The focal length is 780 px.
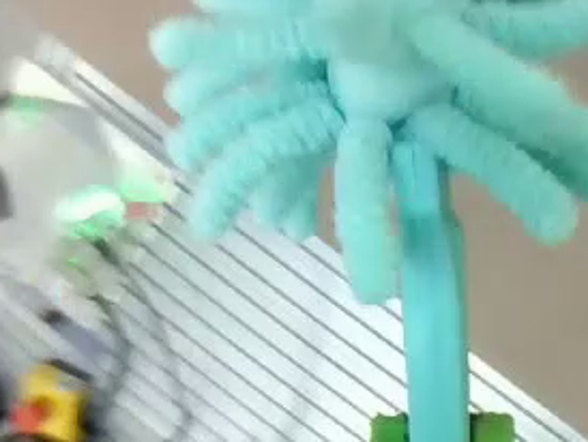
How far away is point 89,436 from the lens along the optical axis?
98.7 centimetres

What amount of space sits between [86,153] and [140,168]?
0.209 ft

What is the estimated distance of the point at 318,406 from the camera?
33.96 inches

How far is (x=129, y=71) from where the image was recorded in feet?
2.271

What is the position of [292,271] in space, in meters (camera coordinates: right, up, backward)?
(-0.002, -0.054, -0.833)

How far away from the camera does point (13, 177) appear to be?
28.96 inches

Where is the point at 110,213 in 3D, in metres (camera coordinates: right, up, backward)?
(-0.209, 0.010, -0.867)

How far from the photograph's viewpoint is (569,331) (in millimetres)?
600

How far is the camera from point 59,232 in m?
0.812

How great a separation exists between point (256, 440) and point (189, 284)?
0.204 meters

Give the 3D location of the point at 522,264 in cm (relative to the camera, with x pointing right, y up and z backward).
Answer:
(18.2, -3.4, -60.2)

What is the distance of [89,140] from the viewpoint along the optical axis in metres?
0.858

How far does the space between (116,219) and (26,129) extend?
5.74 inches

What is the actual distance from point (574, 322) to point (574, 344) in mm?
19

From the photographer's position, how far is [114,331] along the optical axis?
92.7 cm

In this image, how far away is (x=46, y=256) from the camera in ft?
2.740
